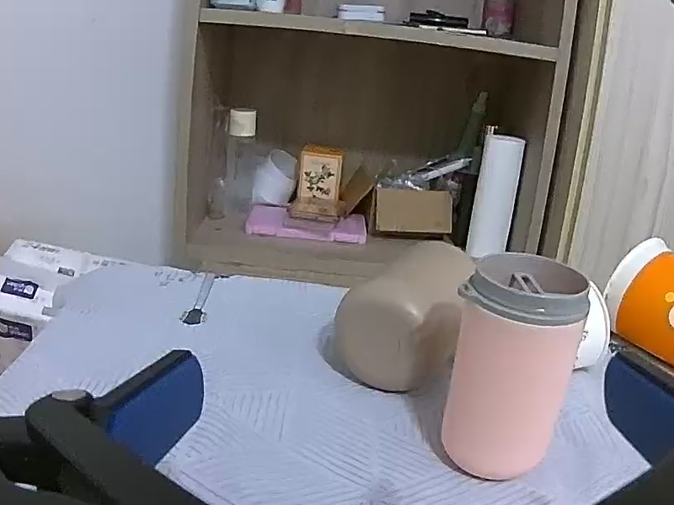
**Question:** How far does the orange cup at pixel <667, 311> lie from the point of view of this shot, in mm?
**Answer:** 445

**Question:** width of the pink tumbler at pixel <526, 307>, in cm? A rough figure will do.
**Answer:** 6

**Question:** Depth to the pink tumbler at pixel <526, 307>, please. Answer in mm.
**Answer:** 277

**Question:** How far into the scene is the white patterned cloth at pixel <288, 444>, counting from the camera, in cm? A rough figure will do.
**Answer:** 32

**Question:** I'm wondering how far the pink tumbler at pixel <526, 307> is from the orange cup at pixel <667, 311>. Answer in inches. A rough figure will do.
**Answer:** 9

